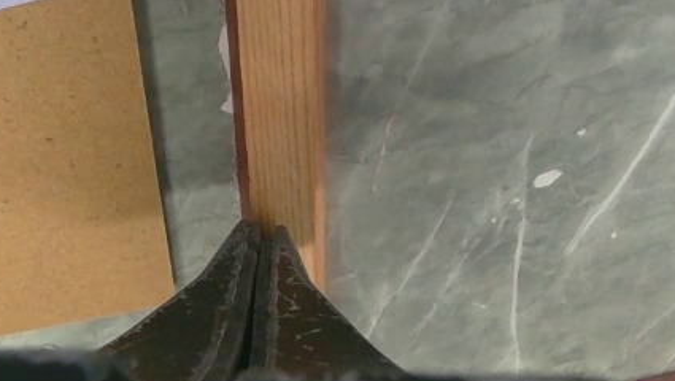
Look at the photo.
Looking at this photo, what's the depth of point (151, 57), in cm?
Maybe 14.0 cm.
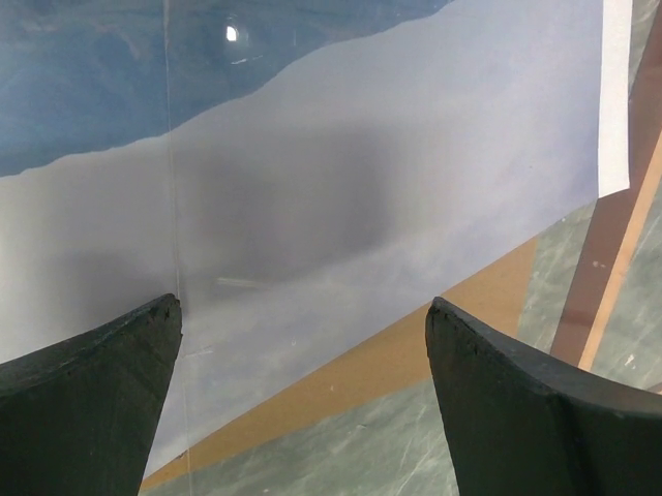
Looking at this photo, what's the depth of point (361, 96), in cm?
Maybe 15.1 cm.
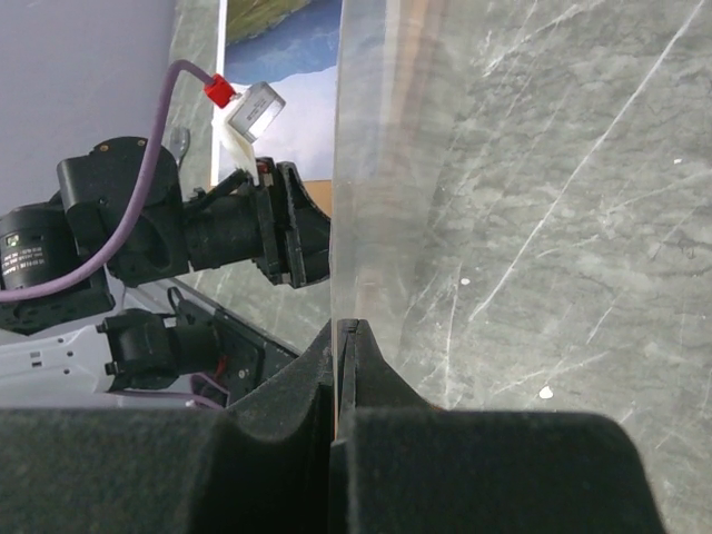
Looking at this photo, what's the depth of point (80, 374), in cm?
Maybe 49.5 cm.
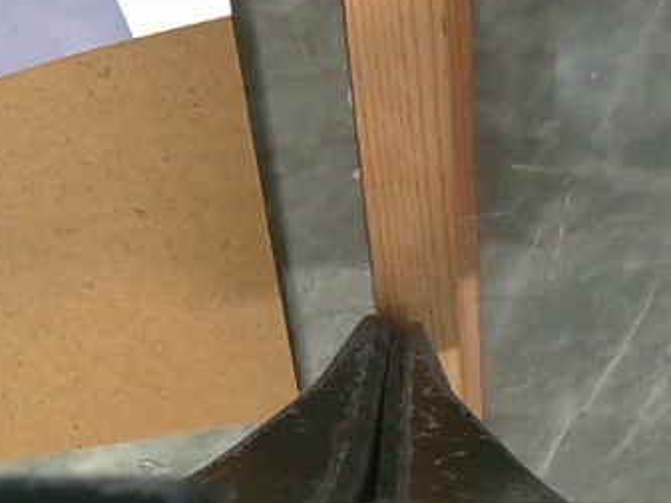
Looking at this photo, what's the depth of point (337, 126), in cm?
Maybe 14.9 cm.
